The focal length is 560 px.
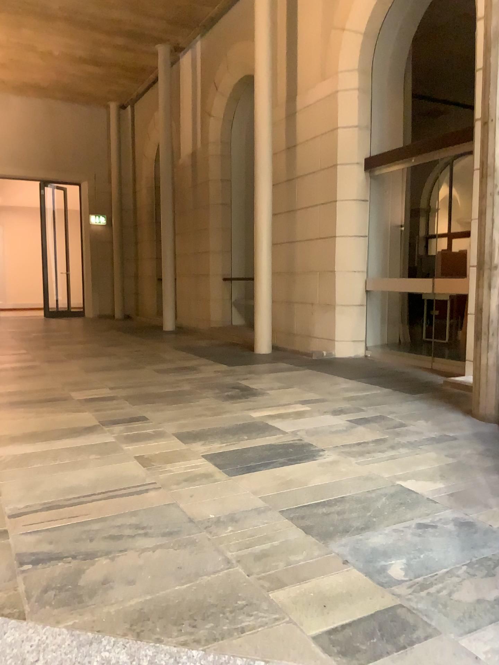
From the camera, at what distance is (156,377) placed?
4.77 m

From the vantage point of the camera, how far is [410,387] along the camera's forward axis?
4.30 meters

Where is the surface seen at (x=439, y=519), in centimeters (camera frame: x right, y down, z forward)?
(69, 70, 201)

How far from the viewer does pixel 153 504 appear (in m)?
2.15

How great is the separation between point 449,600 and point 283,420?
76.3 inches

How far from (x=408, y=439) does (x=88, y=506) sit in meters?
1.70

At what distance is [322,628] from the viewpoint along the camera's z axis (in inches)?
54.3

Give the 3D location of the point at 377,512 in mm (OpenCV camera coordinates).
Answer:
(480, 698, 2076)

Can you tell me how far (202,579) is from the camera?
162 centimetres

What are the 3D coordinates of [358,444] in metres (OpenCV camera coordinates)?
(0.58, 0.62, 2.91)

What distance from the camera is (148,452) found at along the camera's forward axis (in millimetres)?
2789

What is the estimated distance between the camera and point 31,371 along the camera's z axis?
16.1 feet

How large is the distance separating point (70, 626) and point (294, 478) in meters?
1.22

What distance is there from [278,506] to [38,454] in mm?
1292

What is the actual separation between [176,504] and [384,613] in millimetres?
958

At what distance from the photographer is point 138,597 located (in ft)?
5.01

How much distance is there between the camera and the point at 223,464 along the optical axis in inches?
103
